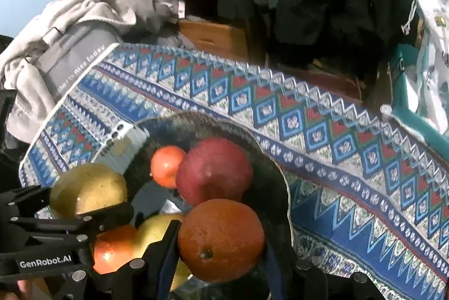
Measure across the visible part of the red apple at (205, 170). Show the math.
Physical size ≈ 6.5 cm
Opposite edges: (176, 174), (251, 166)
Apparent size = √((251 - 176)² + (174 - 166)²) = 75 px
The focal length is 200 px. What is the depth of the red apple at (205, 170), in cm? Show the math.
Depth = focal length × physical size / apparent size = 200 × 6.5 / 75 = 17.3 cm
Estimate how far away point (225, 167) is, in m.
0.158
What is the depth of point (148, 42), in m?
0.595
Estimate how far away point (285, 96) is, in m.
0.231
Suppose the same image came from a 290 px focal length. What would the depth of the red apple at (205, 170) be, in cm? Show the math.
Depth = focal length × physical size / apparent size = 290 × 6.5 / 75 = 25.1 cm
